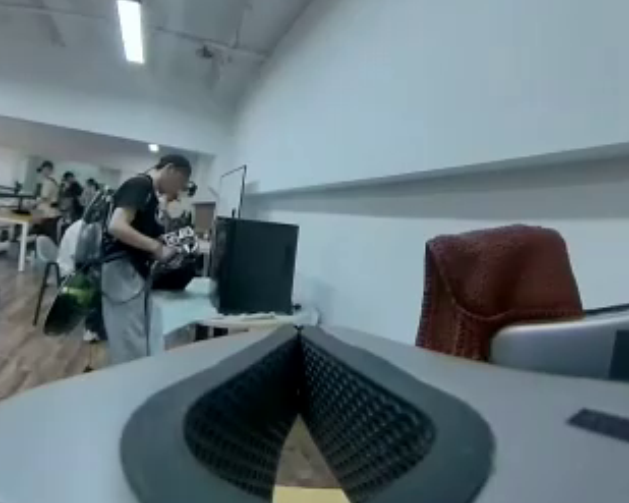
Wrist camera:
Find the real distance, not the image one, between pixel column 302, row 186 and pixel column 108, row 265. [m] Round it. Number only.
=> 1.2
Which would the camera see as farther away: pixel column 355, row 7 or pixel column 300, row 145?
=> pixel column 300, row 145
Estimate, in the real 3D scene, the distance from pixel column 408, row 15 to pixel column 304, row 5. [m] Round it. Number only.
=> 1.6
